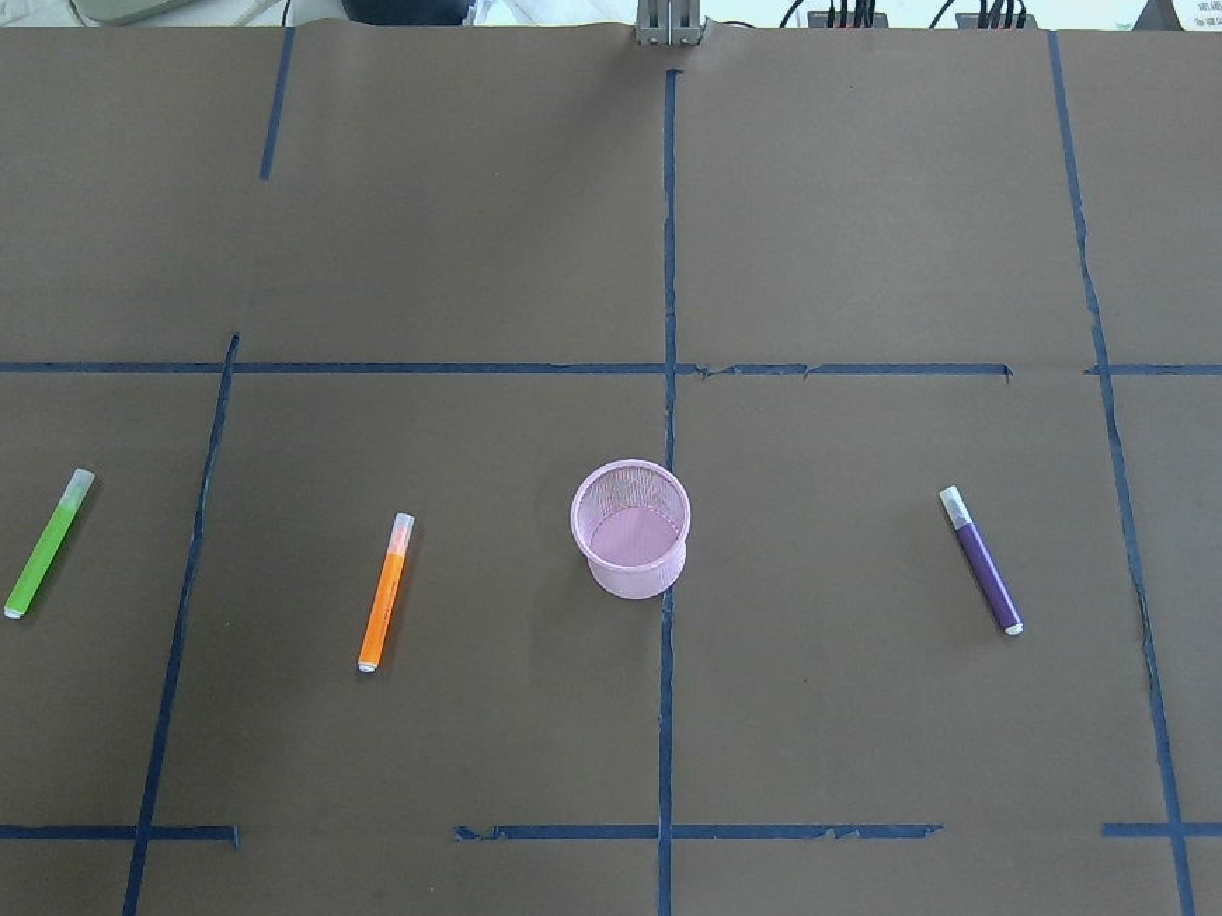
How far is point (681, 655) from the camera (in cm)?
80.3
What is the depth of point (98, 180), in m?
0.97
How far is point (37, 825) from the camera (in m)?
0.75
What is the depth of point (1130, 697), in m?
0.79
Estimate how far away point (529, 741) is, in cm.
78.1
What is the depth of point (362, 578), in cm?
82.4
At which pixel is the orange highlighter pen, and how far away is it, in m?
(379, 619), 0.804 m
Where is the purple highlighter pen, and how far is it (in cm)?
(979, 560), 82.7 cm
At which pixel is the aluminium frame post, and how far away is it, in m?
(668, 13), 0.996 m
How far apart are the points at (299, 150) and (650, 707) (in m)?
0.65
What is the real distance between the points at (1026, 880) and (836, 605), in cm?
25.2
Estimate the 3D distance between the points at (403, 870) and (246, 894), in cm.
11.7
